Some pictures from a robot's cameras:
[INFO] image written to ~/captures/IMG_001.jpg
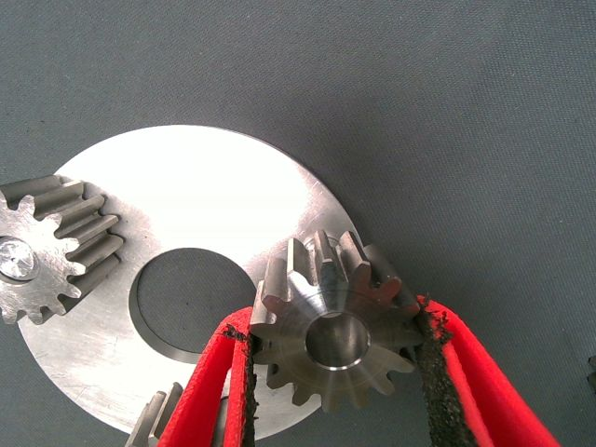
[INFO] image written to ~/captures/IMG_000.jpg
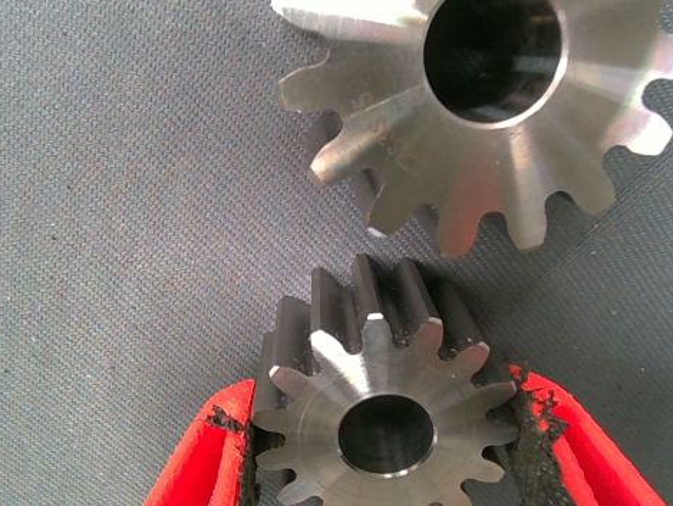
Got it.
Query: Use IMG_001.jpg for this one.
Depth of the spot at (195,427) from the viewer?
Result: Depth: 6.6 centimeters.
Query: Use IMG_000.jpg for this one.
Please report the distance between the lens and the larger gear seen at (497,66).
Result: About 7.6 centimeters from the camera.
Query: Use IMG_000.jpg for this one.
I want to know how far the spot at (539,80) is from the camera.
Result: That's 6.5 centimeters.
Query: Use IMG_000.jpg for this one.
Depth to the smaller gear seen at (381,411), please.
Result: Somewhere near 9.2 centimeters.
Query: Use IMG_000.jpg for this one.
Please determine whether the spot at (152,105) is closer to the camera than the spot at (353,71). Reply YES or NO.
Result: NO.
